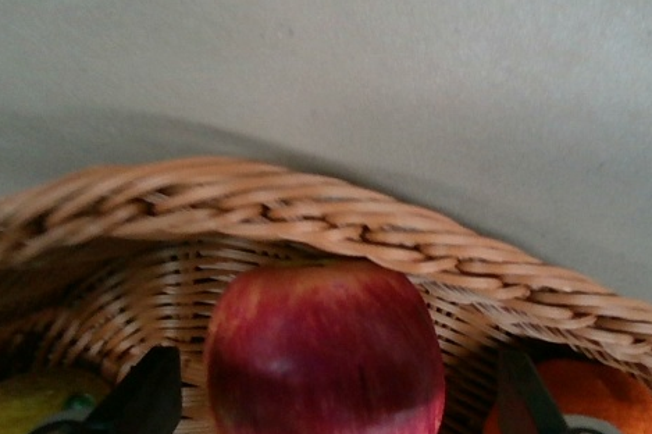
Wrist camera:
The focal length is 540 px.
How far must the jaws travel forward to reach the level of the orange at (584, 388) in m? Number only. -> 0.020
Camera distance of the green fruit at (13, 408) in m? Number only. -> 0.155
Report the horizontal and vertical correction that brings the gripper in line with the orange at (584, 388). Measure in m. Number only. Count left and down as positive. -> -0.083, 0.012
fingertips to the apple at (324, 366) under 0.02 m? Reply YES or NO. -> NO
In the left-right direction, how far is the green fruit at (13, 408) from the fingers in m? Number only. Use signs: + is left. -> 0.095
